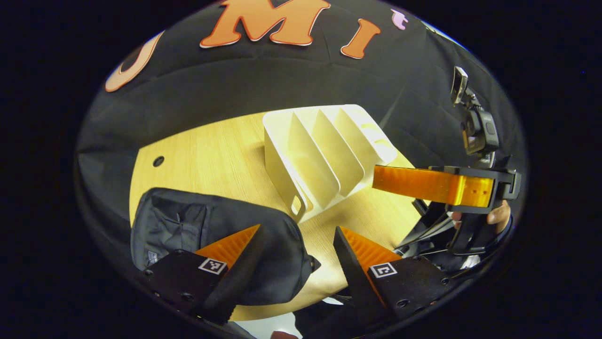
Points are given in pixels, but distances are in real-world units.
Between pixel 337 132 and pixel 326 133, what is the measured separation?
1.65 inches

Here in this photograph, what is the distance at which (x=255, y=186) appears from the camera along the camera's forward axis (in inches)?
15.87

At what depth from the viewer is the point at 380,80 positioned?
65.8cm

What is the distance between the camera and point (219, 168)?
0.417 m

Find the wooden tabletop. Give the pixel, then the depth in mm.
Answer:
[221,156], 449 mm

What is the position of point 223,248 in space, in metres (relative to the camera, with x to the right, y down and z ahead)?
(-0.058, 0.066, 0.089)

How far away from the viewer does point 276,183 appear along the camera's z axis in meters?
0.385

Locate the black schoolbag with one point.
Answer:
(211, 235)

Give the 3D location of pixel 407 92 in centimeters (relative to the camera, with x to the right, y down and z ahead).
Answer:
(71.5, -59.2, 67.6)

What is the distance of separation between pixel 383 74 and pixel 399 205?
814mm

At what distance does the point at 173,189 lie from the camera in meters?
0.340

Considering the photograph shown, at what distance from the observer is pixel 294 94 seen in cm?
60.5

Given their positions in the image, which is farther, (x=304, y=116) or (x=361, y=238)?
(x=304, y=116)

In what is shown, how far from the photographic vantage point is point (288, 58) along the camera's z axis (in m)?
0.404

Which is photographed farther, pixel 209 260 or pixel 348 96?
pixel 348 96

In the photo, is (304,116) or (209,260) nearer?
(209,260)

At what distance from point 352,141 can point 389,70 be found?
2.333 feet

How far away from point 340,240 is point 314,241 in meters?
0.246

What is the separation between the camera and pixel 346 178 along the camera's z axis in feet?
1.274

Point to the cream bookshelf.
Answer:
(324, 156)
